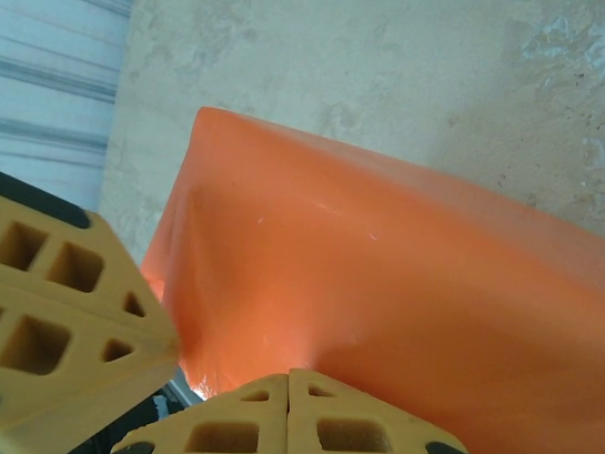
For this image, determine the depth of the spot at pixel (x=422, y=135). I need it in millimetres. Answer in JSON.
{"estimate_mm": 249}
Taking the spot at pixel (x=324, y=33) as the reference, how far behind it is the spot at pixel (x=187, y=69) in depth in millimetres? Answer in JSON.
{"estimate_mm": 134}
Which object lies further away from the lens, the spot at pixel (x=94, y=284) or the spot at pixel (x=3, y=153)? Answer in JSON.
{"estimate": "spot at pixel (x=3, y=153)"}
